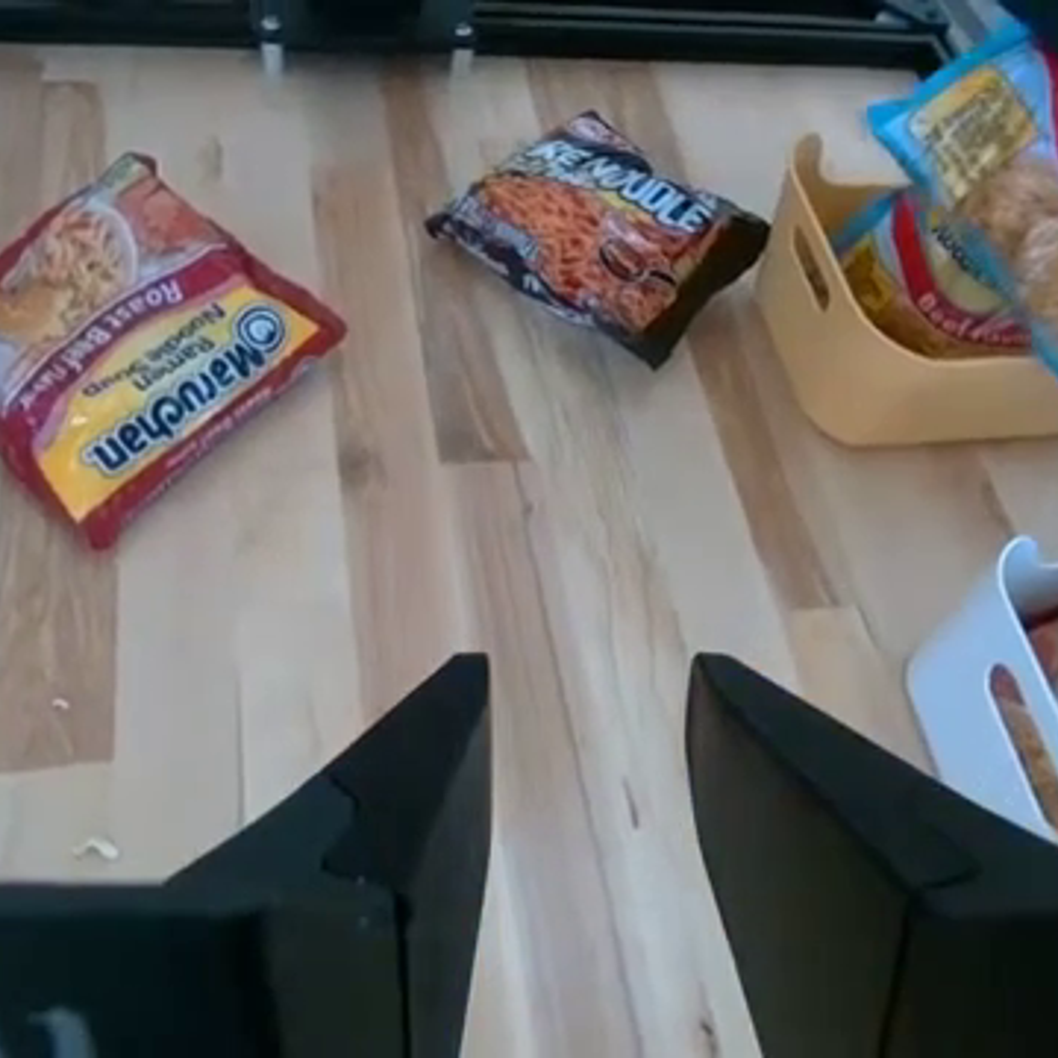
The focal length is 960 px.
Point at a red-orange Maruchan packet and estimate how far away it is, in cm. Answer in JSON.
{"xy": [121, 336], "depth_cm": 37.8}
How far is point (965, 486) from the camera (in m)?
0.457
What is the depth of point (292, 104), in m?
0.524
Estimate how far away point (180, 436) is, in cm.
37.3
